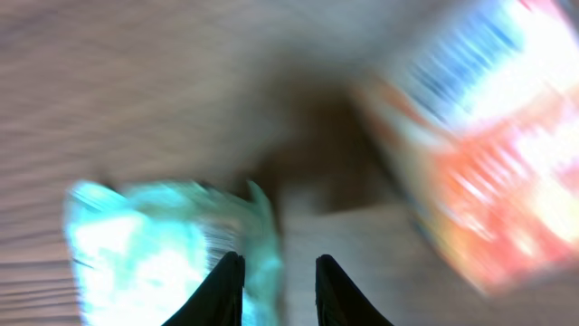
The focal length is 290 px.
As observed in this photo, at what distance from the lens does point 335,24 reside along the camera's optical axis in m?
0.098

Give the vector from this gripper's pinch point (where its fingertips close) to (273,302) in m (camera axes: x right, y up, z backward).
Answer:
(-0.005, -0.025, -0.029)

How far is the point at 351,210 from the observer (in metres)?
0.114

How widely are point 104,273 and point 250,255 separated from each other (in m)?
0.065

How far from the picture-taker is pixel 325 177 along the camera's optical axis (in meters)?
0.111

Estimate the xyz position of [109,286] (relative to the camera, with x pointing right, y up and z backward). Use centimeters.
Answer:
(-7.7, -5.4, -12.6)

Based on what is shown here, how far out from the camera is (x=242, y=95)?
0.349 ft

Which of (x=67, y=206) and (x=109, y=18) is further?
(x=67, y=206)

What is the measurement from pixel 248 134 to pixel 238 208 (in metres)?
0.029

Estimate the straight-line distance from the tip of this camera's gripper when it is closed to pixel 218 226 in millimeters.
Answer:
34

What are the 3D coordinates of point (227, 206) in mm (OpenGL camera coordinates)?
(-23, -17, -114)

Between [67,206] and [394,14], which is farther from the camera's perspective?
[67,206]

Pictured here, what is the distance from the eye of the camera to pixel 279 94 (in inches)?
4.15

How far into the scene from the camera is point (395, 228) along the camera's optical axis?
0.373 ft

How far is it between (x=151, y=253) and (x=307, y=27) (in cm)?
10.5

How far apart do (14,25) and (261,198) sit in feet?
0.366

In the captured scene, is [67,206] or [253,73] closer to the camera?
[253,73]

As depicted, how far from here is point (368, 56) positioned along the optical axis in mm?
100

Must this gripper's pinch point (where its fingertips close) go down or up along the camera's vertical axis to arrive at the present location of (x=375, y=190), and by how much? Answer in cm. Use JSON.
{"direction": "up", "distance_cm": 2.4}

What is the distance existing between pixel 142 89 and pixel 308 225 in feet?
0.270

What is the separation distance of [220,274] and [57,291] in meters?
0.112

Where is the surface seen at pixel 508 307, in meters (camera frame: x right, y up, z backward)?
(0.090, -0.059, -0.117)

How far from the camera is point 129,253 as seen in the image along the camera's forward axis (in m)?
0.120

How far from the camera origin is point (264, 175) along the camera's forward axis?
0.113 m

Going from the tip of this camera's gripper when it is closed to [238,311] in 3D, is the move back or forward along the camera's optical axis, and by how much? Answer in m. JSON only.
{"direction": "back", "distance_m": 0.022}
